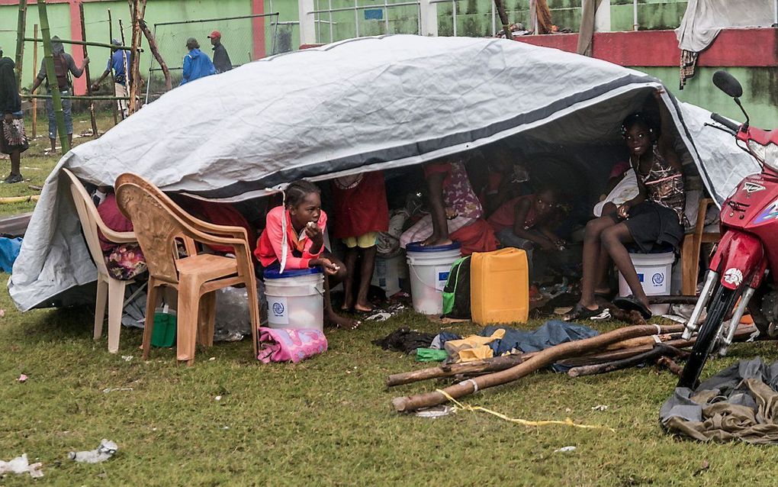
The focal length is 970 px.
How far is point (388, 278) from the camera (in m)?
7.20
